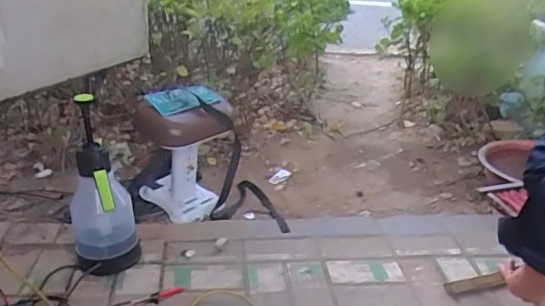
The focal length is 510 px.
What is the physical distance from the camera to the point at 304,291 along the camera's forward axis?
1.172m

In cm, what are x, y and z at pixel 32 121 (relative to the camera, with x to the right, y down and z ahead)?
(-83.8, -10.8, 182.9)

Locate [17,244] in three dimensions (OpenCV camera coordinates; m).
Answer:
(-0.627, 0.227, 1.286)

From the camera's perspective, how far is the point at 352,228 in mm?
1378

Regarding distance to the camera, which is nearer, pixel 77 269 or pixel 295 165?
pixel 77 269

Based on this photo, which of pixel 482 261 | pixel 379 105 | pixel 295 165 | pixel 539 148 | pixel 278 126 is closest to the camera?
pixel 539 148

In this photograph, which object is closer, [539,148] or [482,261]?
[539,148]

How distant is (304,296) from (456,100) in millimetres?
1261

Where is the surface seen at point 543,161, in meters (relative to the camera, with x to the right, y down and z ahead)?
(0.497, 0.015, 0.916)

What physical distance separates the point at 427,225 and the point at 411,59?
1.144 meters

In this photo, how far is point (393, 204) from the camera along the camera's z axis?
1575mm

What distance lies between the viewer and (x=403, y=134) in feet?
6.708

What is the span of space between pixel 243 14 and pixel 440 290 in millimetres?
1088

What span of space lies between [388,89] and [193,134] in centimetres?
148.8

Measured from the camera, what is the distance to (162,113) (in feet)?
4.417

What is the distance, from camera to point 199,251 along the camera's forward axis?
1288mm

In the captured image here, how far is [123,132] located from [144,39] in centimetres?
37.1

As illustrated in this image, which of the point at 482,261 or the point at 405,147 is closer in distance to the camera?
the point at 482,261

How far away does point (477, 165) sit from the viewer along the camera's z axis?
5.842 ft

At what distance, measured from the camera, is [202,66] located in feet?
8.504

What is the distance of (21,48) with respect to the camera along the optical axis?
4.039ft

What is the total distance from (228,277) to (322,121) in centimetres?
103.4

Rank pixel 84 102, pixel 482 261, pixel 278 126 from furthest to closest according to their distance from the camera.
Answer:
pixel 278 126
pixel 482 261
pixel 84 102
